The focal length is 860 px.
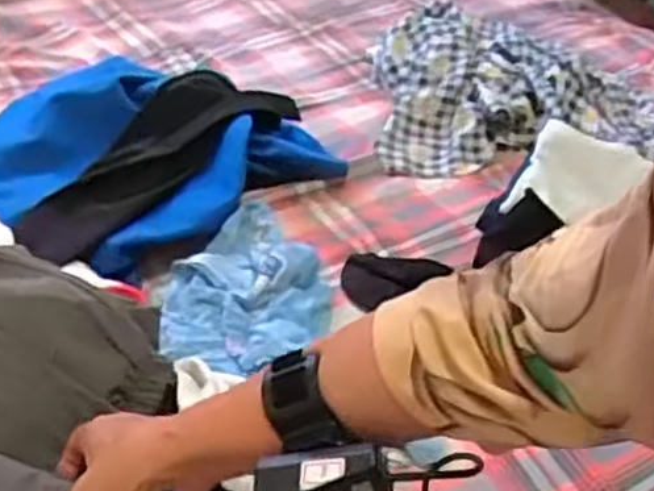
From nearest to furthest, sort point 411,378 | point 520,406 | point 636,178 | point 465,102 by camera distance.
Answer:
point 520,406
point 411,378
point 636,178
point 465,102

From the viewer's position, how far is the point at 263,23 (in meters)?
1.267

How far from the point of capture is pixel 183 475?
1.647 ft

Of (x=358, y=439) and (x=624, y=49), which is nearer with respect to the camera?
(x=358, y=439)

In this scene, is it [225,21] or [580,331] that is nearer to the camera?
[580,331]

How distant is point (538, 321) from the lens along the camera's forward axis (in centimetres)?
37.0

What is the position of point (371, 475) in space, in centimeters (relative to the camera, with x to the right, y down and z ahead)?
(2.3, 11.8, 43.2)

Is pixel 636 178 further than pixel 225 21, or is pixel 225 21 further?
pixel 225 21

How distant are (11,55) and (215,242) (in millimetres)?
547

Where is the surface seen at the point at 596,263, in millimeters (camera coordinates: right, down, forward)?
(105, 7, 328)

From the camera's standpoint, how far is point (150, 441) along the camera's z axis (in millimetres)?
496

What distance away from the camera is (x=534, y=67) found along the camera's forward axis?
3.382 ft

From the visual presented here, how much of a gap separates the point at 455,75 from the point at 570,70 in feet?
0.450

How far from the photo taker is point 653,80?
112.0 centimetres

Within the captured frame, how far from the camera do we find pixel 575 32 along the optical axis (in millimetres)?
1264

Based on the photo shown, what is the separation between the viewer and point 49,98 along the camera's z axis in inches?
37.27

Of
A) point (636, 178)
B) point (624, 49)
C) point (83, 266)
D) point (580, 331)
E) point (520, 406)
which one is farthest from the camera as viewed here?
point (624, 49)

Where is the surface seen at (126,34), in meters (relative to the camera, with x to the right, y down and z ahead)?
(-0.275, -0.290, 1.242)

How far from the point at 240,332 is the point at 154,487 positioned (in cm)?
23.9

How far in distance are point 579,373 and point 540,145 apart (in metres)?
0.551

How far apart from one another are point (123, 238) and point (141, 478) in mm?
338

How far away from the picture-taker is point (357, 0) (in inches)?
52.13

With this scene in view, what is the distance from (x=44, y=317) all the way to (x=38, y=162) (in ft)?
1.257
